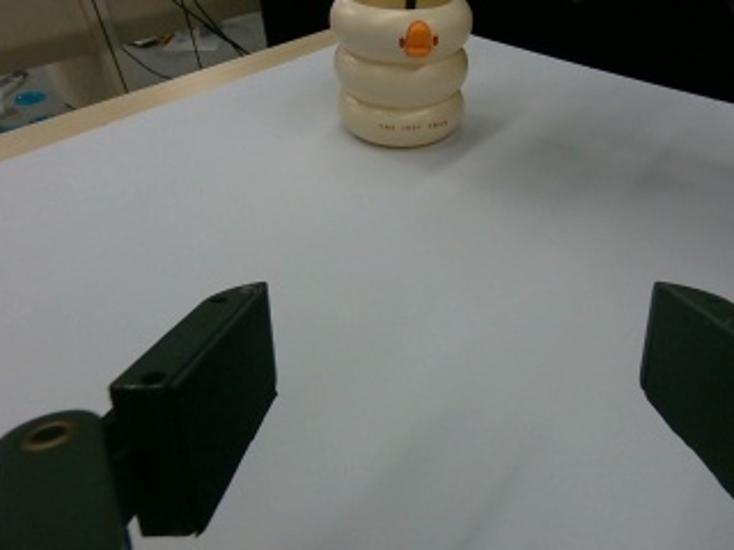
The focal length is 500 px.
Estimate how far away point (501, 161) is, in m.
0.384
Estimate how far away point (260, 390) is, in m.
0.093
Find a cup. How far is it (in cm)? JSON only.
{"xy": [400, 72], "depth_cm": 34.6}
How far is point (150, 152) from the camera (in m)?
0.376
